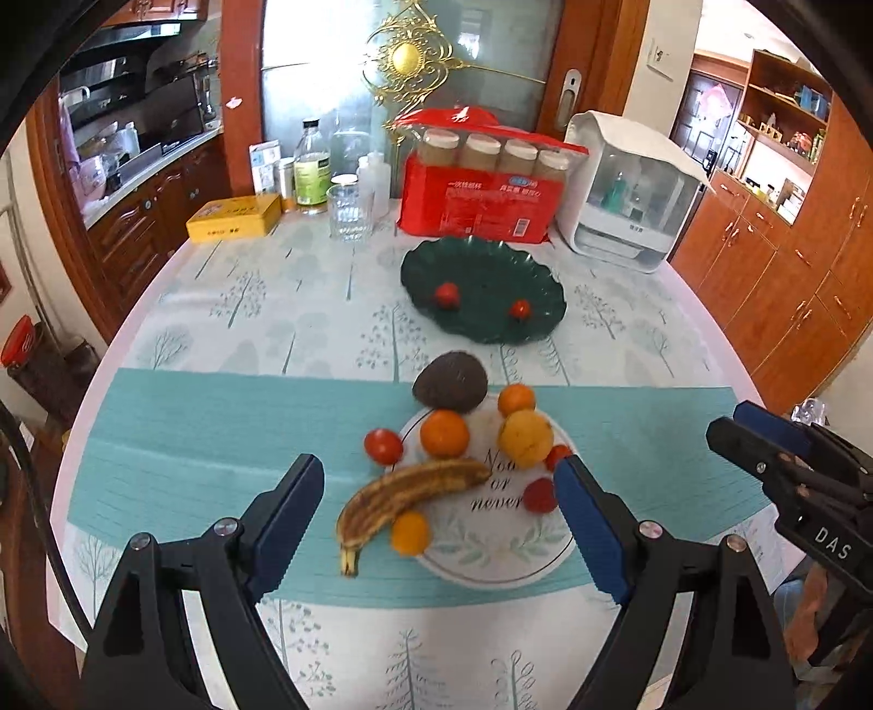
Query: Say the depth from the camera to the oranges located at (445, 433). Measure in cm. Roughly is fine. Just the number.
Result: 29
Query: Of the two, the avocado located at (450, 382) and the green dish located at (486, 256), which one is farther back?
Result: green dish
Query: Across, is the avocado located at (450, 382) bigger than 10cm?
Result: No
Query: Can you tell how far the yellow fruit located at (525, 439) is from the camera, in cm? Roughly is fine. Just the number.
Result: 28
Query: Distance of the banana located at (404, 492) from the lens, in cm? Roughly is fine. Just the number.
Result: 26
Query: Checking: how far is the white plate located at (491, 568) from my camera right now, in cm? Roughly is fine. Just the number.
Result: 25
